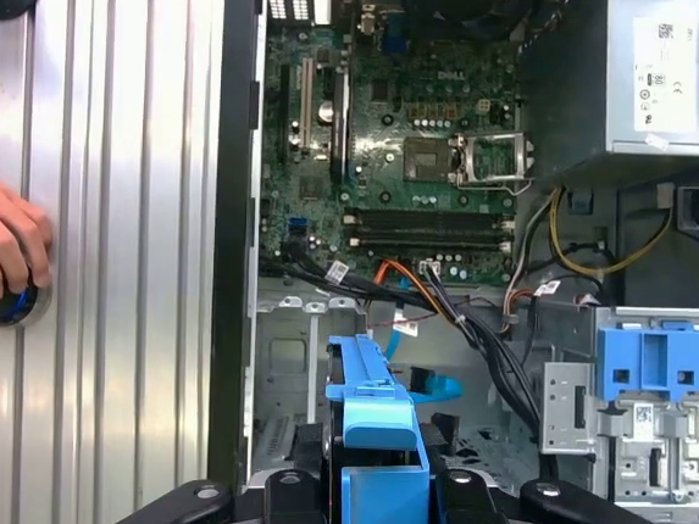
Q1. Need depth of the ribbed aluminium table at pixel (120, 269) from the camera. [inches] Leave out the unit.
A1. 18.4

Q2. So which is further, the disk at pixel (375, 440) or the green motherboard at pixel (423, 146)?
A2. green motherboard

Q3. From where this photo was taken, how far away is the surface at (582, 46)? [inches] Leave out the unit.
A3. 14.3

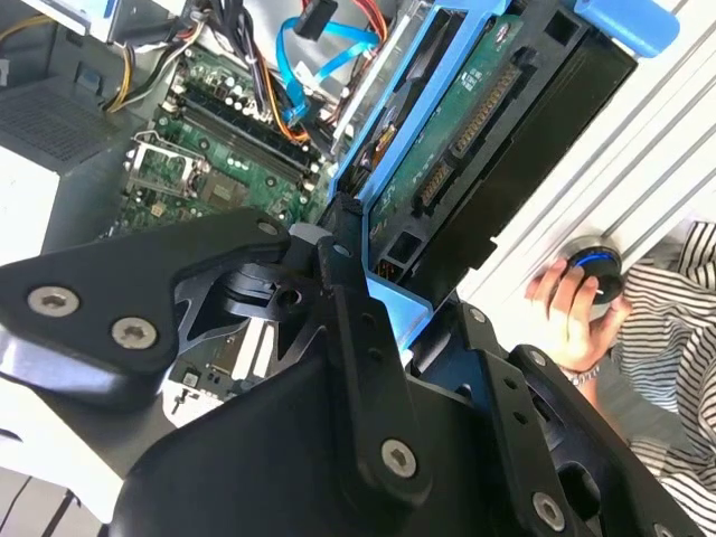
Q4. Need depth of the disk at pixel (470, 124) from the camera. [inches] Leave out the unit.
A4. 4.4

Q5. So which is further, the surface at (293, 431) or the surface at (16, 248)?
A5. surface at (16, 248)

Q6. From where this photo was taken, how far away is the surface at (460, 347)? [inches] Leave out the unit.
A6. 4.5

